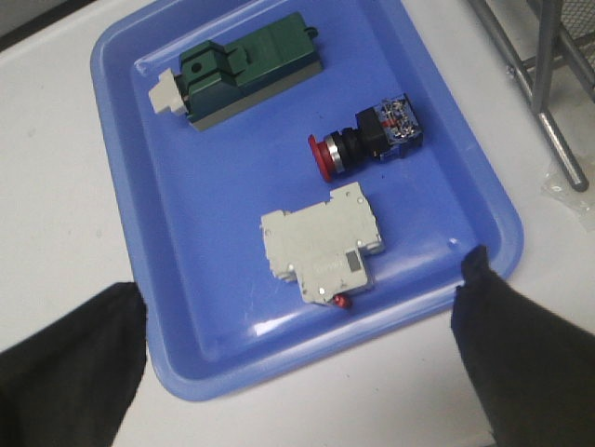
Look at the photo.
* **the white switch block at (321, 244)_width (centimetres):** 7.6
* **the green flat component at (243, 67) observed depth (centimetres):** 36.6
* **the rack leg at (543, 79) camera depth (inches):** 11.2
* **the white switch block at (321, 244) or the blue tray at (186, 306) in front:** white switch block
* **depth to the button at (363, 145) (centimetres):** 32.8
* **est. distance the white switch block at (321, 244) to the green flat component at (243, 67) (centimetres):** 16.1
